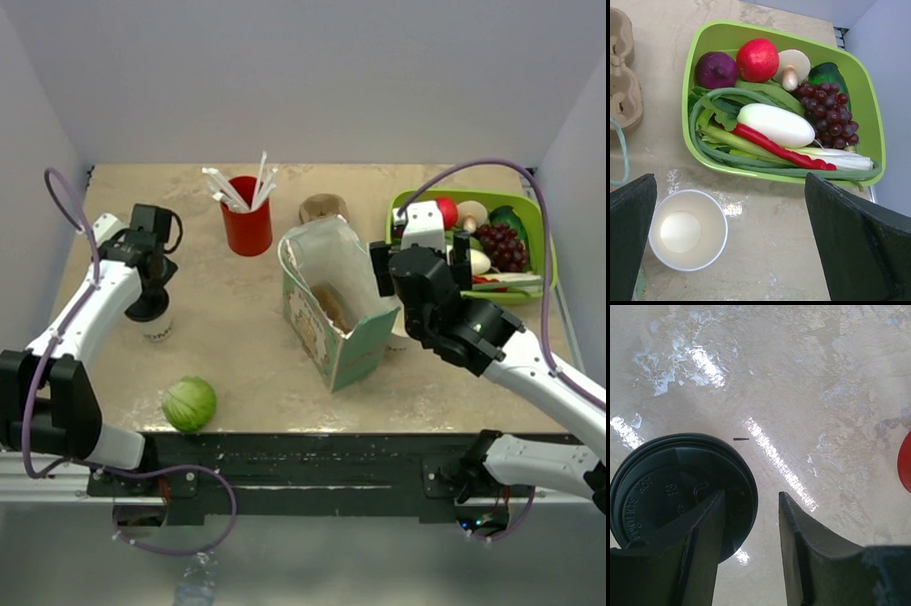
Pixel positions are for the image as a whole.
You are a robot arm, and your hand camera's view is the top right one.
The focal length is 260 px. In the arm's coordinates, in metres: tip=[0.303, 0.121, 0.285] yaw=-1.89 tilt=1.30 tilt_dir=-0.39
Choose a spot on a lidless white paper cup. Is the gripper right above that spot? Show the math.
Lidless white paper cup: at (688, 229)
Where the gripper would land: (688, 229)
Offset right in the picture ≈ 0.000 m
Offset up in the picture ≈ -0.001 m
Picture right, in the arm's axes = (cos(yaw), sin(yaw)) = (cos(-1.89), sin(-1.89)) = (-0.314, -0.949)
Picture up, in the arm's axes = (-sin(yaw), cos(yaw)) = (0.949, -0.314)
Move = offset right × picture right + offset up × picture up = 0.000 × (-0.314, -0.949) + (-0.001) × (0.949, -0.314) = (-0.001, 0.000) m
Target = tip + move = (0.303, 0.121) + (-0.001, 0.000) = (0.302, 0.121) m
Length of the move = √((-0.001)² + 0.000²) = 0.001 m
Lined up (within 0.02 m)? 0.001 < 0.02, so yes
